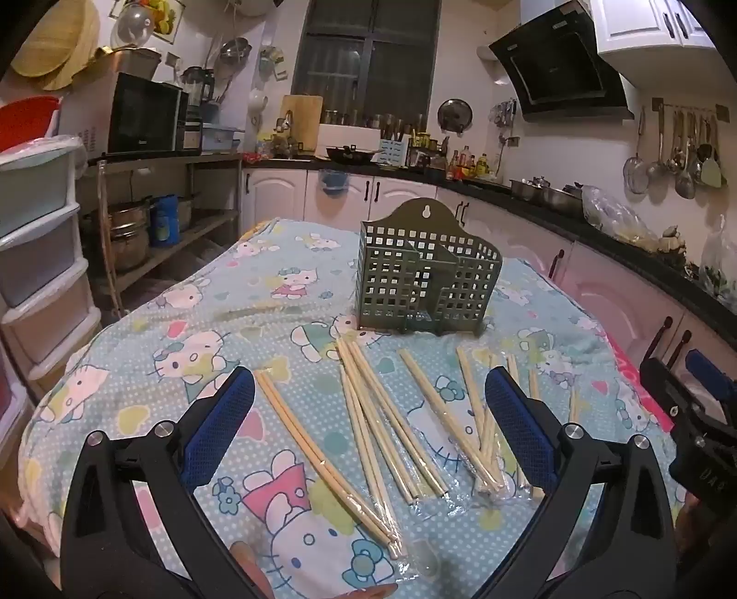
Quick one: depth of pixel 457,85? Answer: 71.5 inches
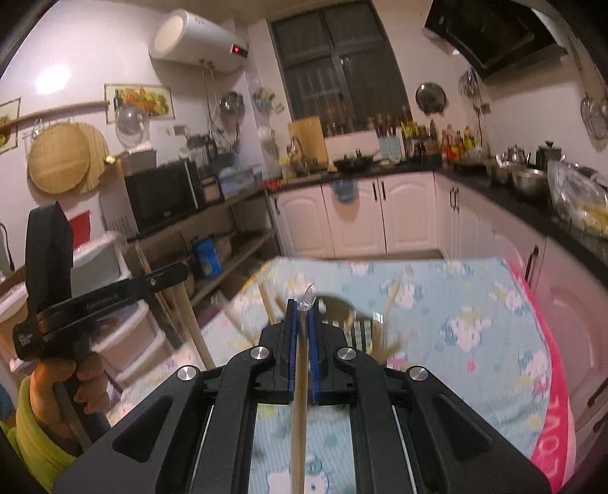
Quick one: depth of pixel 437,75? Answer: 53.7 inches
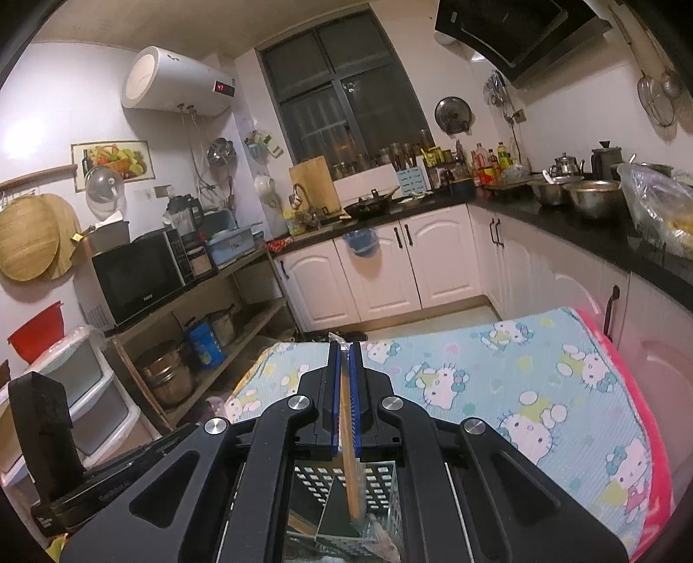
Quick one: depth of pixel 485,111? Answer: 58.2 inches
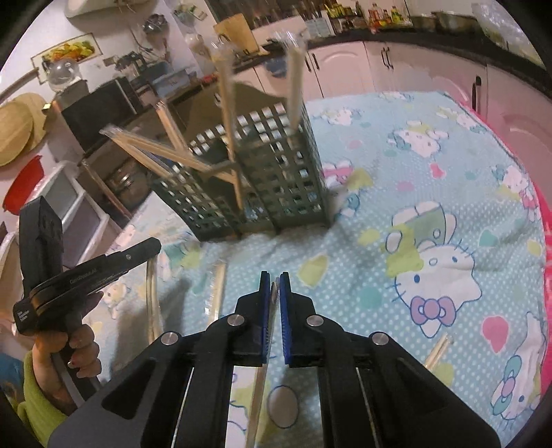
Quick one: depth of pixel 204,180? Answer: 7.7 inches
